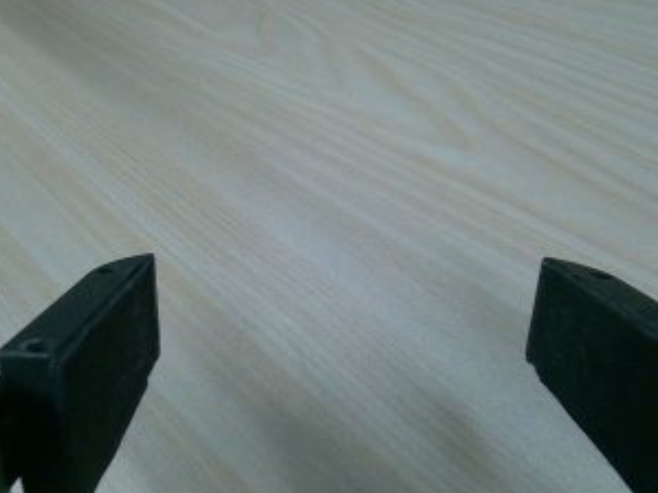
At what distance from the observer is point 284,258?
152 mm

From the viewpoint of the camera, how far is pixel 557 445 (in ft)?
0.404

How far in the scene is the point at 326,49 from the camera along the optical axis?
0.209 m

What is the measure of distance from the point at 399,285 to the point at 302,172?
5.5 centimetres

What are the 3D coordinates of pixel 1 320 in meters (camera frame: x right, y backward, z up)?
(-0.101, -0.141, -0.023)

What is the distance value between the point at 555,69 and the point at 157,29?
0.176 metres

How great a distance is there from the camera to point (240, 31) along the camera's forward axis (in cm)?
21.7

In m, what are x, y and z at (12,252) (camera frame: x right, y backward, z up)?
(-0.107, -0.154, -0.002)

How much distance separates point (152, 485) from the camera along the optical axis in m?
0.117

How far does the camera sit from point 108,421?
7.2 centimetres

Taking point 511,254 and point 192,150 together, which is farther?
point 192,150

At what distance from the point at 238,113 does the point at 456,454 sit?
141 millimetres

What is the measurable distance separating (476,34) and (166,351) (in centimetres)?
18.3

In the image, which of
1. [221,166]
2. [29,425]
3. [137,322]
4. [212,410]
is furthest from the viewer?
[221,166]

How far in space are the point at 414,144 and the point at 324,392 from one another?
9.7 cm

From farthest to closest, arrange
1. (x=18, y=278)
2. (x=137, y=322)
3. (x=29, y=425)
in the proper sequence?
(x=18, y=278) > (x=137, y=322) > (x=29, y=425)

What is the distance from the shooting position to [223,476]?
0.389 feet

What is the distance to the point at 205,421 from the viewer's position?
125 mm

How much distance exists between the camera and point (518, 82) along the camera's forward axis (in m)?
0.195

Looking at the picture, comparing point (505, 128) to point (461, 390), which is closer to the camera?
point (461, 390)

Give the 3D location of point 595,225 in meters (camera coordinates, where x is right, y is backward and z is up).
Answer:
(0.085, -0.158, 0.007)

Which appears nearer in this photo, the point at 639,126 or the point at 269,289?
the point at 269,289

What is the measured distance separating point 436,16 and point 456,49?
0.025 metres
